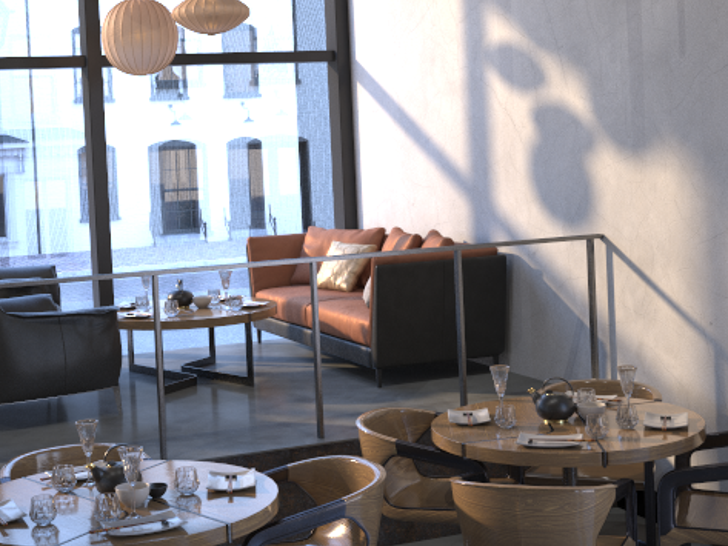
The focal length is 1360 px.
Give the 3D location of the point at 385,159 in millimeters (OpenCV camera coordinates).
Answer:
(148, -785, 9364)

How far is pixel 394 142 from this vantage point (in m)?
9.21

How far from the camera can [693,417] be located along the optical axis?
562cm

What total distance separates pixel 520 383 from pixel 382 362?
30.5 inches

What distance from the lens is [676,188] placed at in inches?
253

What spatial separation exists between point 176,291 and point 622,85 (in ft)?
9.78

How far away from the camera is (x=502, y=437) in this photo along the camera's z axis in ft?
17.7

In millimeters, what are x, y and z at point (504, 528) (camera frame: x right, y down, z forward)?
(471, 859, 4700)

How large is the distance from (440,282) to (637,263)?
1300 millimetres

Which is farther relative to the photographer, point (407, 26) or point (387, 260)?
point (407, 26)

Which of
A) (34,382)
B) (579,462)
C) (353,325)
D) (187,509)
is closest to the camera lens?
(187,509)

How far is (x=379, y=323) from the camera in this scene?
758cm

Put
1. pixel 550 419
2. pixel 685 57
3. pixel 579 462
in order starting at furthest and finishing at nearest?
pixel 685 57, pixel 550 419, pixel 579 462

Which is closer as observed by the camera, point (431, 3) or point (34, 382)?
point (34, 382)

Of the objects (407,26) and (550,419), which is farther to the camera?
(407,26)

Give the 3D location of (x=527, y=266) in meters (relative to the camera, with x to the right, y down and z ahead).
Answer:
(0.92, -0.04, 7.75)

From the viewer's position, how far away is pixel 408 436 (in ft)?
20.0

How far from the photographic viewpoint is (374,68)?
9.40m

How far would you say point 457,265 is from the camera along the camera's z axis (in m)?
6.70

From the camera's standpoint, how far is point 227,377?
806 centimetres

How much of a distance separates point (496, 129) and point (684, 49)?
181 cm

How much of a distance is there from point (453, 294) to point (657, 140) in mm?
1686

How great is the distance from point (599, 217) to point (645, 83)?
0.80 metres
